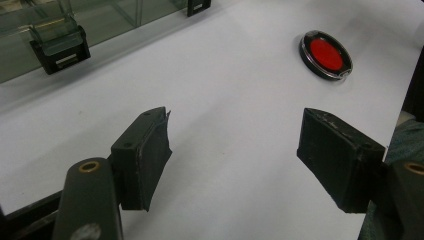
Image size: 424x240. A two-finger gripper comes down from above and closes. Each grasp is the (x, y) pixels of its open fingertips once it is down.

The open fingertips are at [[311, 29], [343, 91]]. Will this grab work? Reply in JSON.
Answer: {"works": true}

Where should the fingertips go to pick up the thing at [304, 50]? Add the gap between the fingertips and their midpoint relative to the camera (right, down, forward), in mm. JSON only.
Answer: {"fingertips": [[295, 30], [351, 86]], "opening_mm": 84, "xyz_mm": [118, -67, 231]}

